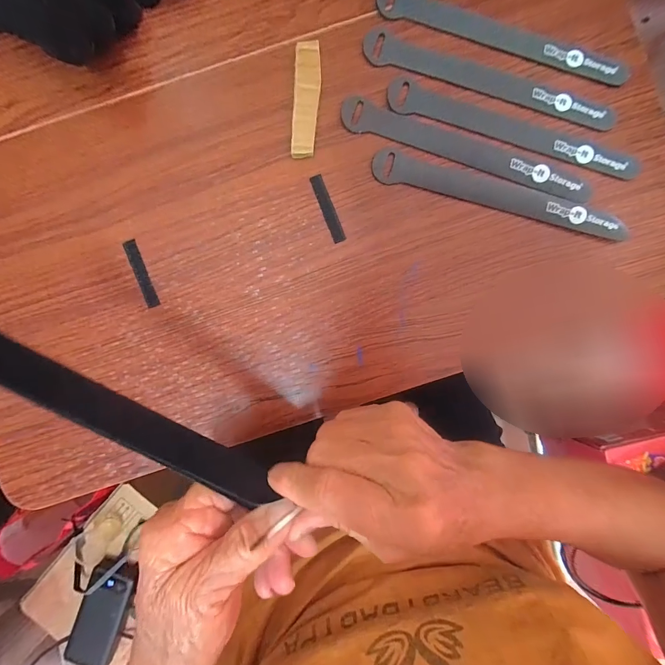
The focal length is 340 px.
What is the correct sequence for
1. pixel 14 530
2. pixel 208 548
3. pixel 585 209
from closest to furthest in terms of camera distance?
pixel 208 548, pixel 585 209, pixel 14 530

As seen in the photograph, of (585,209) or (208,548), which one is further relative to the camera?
(585,209)

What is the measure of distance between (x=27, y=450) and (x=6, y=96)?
0.907ft

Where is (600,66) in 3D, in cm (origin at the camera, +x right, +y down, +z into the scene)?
(20.5, -20.3, 25.6)

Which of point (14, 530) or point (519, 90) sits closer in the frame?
point (519, 90)

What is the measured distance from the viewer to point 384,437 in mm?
168

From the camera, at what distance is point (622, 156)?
0.836ft

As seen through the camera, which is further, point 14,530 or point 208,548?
point 14,530

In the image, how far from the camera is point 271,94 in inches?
10.12

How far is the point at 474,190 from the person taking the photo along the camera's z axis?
260mm

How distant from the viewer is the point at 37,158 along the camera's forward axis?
261 millimetres

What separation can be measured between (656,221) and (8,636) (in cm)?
116.8

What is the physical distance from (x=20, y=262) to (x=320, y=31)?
0.966 ft

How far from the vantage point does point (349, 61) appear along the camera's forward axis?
0.850 feet

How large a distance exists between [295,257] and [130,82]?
0.186 meters

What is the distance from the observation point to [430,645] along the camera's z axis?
19.7 cm

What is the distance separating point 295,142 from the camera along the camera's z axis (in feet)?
0.842

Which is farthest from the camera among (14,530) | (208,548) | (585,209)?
(14,530)

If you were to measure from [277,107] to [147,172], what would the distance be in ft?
0.371

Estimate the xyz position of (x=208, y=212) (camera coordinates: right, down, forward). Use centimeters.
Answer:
(-9.8, -9.5, 26.3)

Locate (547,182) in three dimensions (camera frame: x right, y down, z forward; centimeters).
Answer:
(16.4, -11.4, 25.5)

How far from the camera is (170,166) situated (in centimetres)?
26.3

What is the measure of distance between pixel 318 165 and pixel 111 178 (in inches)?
6.40
